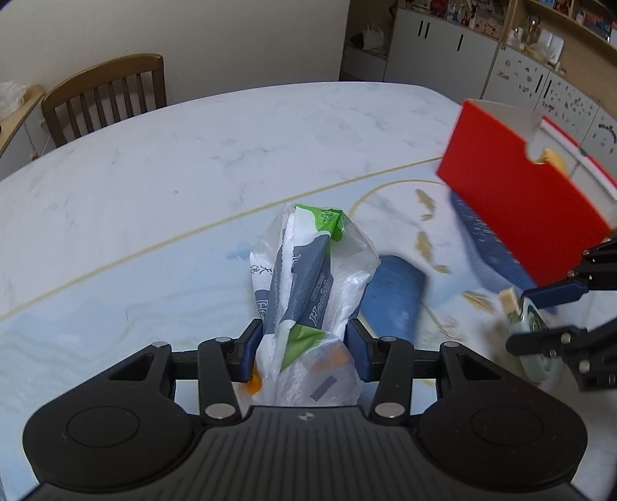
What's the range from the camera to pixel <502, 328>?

Around 19.9 cm.

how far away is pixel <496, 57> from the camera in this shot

Around 130.2 cm.

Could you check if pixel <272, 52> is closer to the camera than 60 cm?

No.

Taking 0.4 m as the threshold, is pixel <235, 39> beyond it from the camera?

Yes.

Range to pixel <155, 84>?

Around 73.7 cm.

